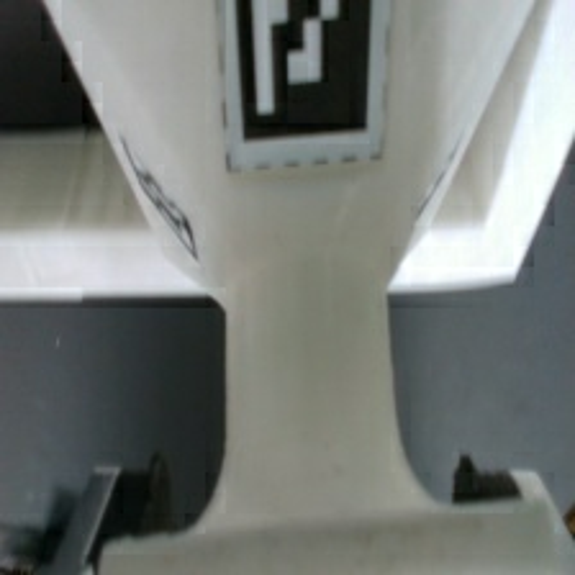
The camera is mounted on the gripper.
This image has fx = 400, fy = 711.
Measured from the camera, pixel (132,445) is 28.2 centimetres away.
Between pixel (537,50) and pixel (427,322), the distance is 12.0 centimetres.
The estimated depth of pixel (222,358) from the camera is 23.7 centimetres.
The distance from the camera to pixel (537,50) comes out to 11.6 centimetres.
